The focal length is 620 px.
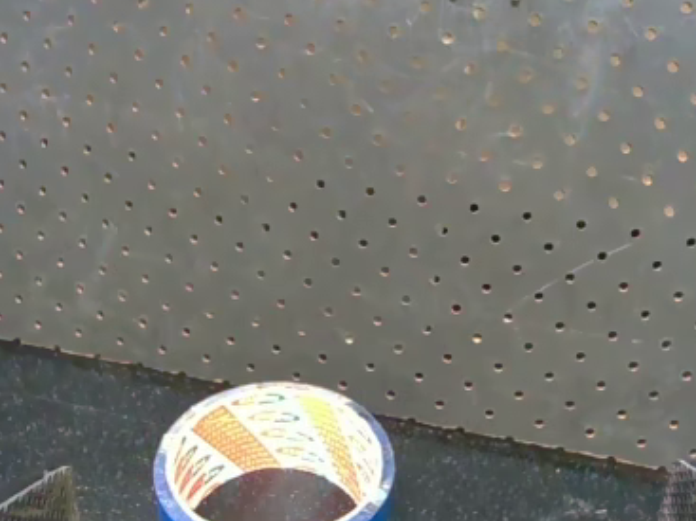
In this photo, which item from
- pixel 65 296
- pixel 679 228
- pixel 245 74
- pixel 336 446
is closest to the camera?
pixel 336 446

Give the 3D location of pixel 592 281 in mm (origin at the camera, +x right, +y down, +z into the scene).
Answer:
(122, 10, 305)

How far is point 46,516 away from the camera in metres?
0.09

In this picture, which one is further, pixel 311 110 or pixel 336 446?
pixel 311 110

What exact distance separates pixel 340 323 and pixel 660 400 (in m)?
0.17

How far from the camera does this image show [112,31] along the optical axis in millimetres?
330

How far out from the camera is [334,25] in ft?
1.01

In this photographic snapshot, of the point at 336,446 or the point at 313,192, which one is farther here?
the point at 313,192

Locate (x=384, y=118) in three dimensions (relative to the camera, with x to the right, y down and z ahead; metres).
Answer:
(0.018, -0.071, 0.311)

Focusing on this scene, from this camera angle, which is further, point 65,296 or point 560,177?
point 65,296

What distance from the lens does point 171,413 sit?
1.067 feet

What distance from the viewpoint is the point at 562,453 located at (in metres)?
0.32

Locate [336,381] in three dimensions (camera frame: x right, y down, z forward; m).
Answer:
(-0.006, 0.067, 0.340)

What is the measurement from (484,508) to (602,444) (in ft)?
0.26

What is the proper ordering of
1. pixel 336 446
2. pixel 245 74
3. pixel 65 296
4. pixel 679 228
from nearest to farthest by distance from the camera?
pixel 336 446 → pixel 679 228 → pixel 245 74 → pixel 65 296

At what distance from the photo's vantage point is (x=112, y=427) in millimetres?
314

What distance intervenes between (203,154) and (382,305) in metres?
0.12

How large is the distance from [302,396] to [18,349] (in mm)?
199

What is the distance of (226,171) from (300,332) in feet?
0.31

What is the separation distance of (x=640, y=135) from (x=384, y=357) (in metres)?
0.17

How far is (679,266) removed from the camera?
0.970 feet

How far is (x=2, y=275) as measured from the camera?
371 mm

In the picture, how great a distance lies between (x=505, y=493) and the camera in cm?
29.3
